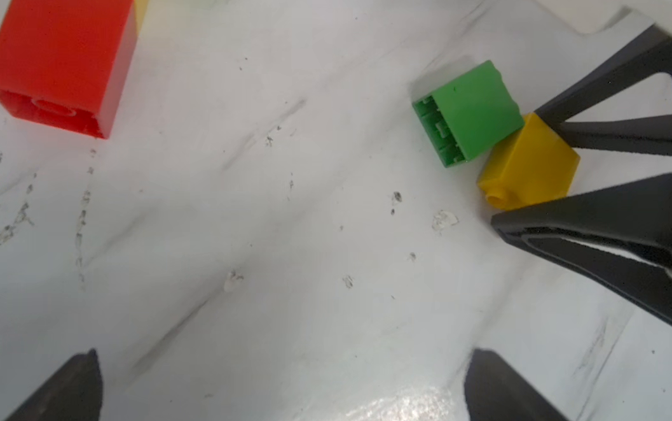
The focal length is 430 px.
the spot at pixel column 340, row 292 distance from viewpoint (millimeters) ... 172
the spot at pixel column 13, row 40 distance from viewpoint (millimeters) ... 103
the spot at pixel column 299, row 346 distance from viewpoint (millimeters) ... 164
the spot at pixel column 53, row 27 distance from viewpoint (millimeters) ... 108
the spot at pixel column 224, row 313 distance from viewpoint (millimeters) ... 153
the spot at pixel column 152, row 89 distance from viewpoint (millimeters) ... 148
the spot at pixel column 667, row 265 distance from lens (millimeters) ... 134
